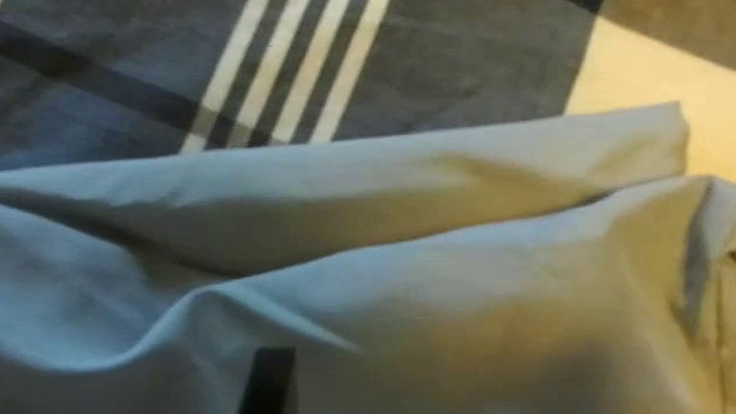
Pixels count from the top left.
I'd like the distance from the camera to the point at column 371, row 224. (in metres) Roughly 0.230 metres
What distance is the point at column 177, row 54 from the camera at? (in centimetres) Roughly 24.6 centimetres
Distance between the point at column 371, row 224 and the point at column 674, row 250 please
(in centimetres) Roughly 8.0 centimetres
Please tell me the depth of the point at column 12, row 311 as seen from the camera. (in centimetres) Roughly 20.2 centimetres
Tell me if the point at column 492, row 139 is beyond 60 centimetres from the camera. No
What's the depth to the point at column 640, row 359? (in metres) Roughly 0.217 metres
